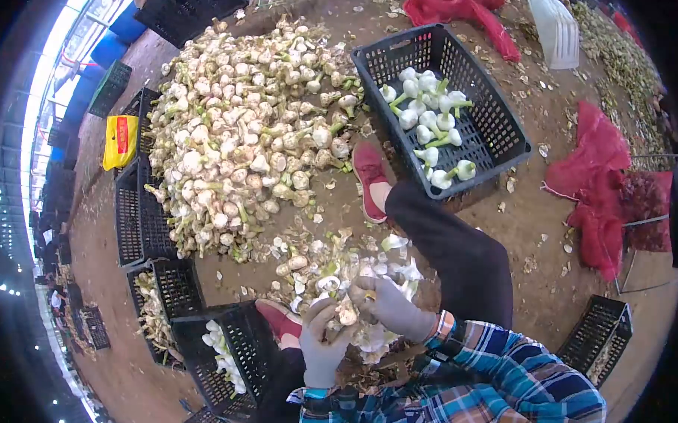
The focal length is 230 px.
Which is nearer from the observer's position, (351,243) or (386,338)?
(386,338)

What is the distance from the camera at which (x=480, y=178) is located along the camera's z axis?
16.28 inches

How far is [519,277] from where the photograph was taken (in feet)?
1.834

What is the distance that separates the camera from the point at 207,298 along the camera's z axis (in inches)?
31.88

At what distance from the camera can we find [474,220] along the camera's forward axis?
62.2 cm

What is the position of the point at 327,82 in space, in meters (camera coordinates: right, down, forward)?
(-0.042, -0.473, 0.744)

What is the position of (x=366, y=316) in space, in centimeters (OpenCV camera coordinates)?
(4.4, 17.0, 34.3)

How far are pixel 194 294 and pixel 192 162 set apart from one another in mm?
594

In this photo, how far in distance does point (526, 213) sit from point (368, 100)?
0.660m

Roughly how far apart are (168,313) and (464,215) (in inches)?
42.61

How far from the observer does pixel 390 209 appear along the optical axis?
55.1 cm

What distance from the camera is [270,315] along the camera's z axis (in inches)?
24.78

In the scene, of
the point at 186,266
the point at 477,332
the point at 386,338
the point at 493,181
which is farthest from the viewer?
the point at 186,266

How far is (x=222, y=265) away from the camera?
81.2cm

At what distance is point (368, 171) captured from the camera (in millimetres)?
609

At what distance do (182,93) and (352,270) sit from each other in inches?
32.11

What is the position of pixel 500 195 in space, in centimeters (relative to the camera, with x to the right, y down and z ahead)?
(52.0, -5.4, 60.6)

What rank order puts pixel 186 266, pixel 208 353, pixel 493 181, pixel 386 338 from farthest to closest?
1. pixel 186 266
2. pixel 208 353
3. pixel 493 181
4. pixel 386 338

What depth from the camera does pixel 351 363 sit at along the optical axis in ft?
2.140

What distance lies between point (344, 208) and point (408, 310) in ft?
1.461

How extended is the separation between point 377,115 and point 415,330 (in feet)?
2.086

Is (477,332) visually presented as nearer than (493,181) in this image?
Yes
